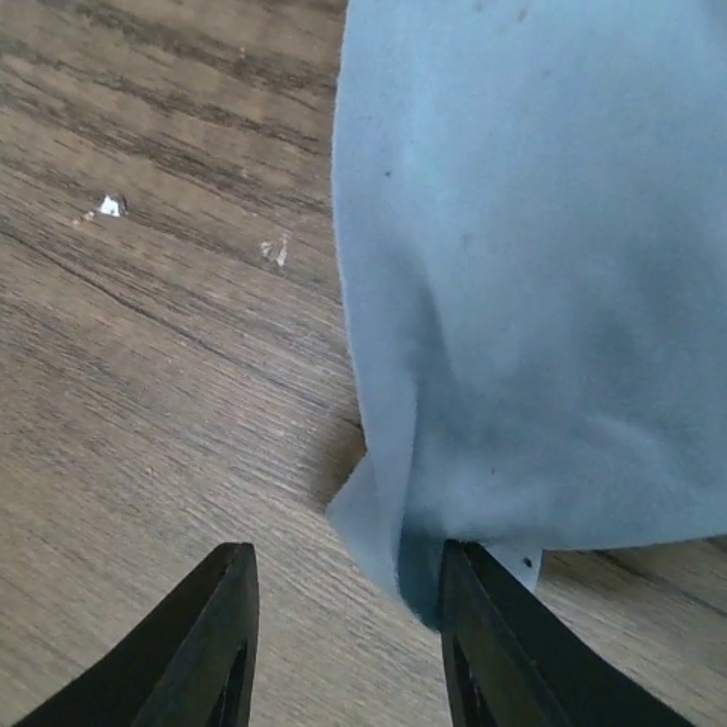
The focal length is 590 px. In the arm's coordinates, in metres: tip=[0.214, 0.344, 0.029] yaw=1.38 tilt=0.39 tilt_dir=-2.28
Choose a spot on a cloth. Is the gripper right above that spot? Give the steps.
Cloth: pixel (580, 185)
Spot straight below the gripper: (366, 545)
Error right in the image ≈ 0.030 m
Error up in the image ≈ 0.061 m
Image right, in the arm's axes = (cos(yaw), sin(yaw)) = (cos(1.38), sin(1.38)) = (0.190, 0.982)
Image up, in the arm's axes = (-sin(yaw), cos(yaw)) = (-0.982, 0.190)
Move = error right × image right + error up × image up = 0.030 × (0.190, 0.982) + 0.061 × (-0.982, 0.190) = (-0.054, 0.041) m
New position = tip + move = (0.214, 0.344) + (-0.054, 0.041) = (0.160, 0.385) m
Distance to move = √((-0.054)² + 0.041²) = 0.068 m
Lined up (within 0.02 m)? 0.068 ≥ 0.02, so no
